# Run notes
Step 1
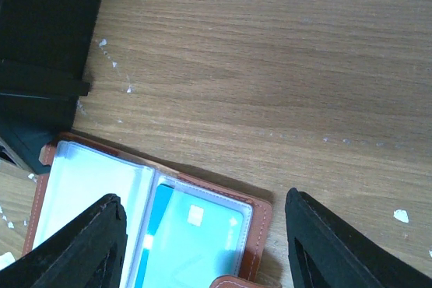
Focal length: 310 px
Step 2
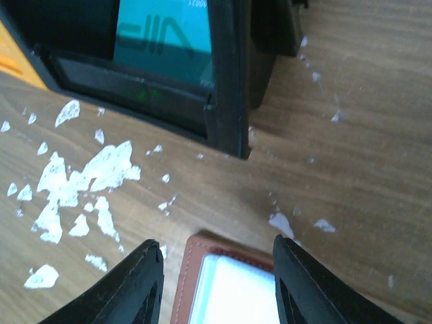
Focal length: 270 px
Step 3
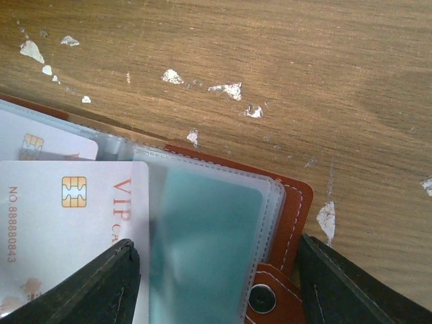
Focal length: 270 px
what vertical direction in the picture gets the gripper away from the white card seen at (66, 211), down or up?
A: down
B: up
A
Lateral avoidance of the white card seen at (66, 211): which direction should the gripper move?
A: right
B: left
A
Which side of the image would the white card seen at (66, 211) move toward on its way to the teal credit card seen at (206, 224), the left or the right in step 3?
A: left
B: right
B
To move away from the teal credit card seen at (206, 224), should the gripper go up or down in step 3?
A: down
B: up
A
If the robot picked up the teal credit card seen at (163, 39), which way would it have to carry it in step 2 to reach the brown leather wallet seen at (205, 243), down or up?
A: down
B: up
A
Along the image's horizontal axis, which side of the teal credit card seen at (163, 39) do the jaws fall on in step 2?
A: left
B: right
B
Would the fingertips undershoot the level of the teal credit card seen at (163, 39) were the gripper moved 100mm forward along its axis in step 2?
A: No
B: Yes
A
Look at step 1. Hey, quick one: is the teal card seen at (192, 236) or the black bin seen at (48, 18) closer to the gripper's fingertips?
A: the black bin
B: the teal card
B
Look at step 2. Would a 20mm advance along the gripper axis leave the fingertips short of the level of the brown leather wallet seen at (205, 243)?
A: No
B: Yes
B
